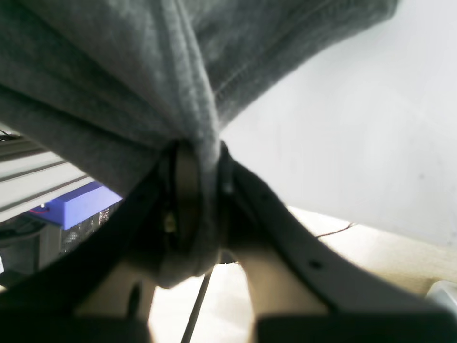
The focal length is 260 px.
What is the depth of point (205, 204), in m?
0.095
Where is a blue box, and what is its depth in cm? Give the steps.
Location: (81, 204)
Endpoints: (66, 192), (80, 222)
Span in the image = √((80 − 66)² + (222 − 192)²) = 33 px
Actual span ≈ 4.5 cm
Depth = focal length × actual span / span in the image = 260 × 4.5 / 33 = 35.5 cm
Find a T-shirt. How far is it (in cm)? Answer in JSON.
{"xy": [88, 85], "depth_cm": 11.2}
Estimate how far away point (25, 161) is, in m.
0.265
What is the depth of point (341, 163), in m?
0.130
